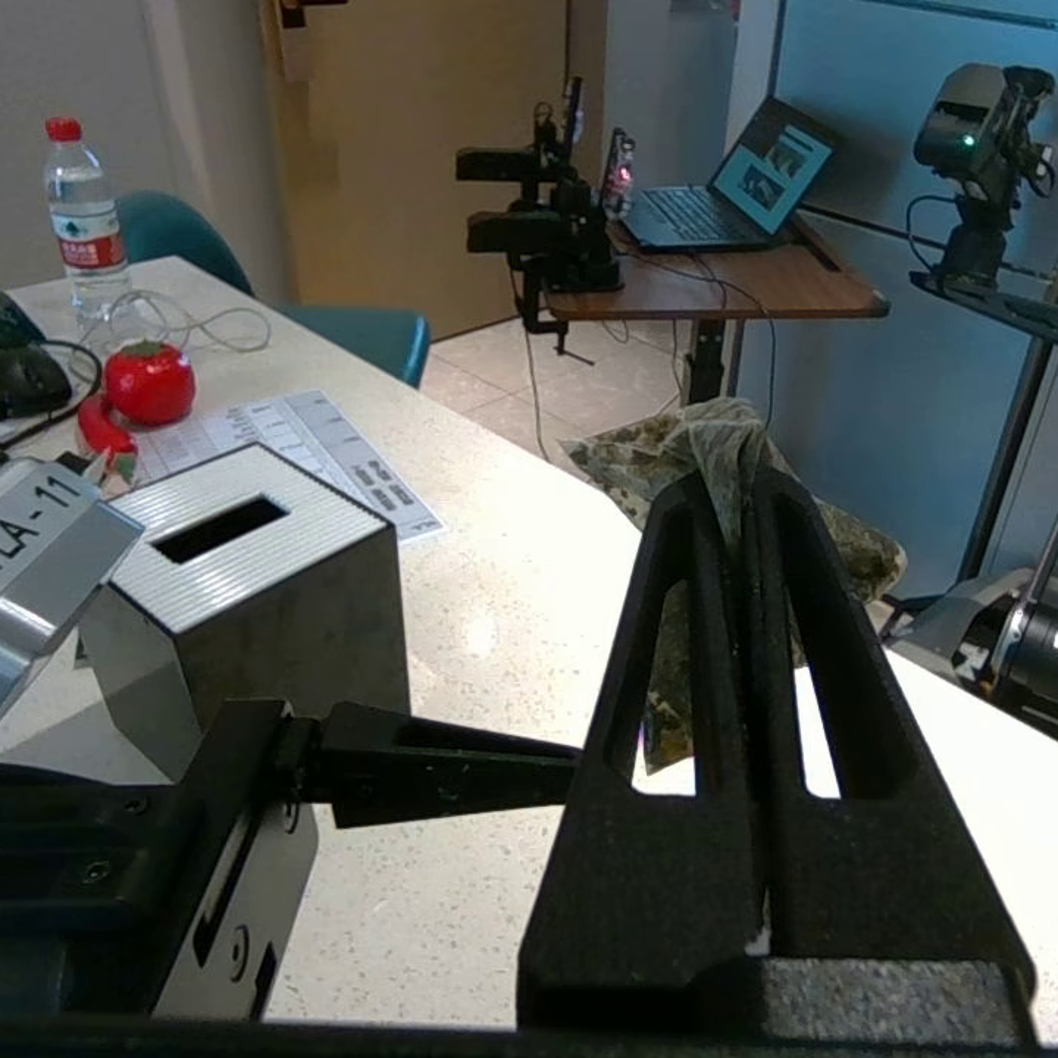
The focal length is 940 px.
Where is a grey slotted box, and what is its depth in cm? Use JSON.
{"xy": [253, 588], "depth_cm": 48.8}
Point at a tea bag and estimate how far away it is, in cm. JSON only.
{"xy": [709, 432], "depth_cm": 12.3}
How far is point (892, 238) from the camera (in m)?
1.591
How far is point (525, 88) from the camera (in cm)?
298.8
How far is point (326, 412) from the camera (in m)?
0.957
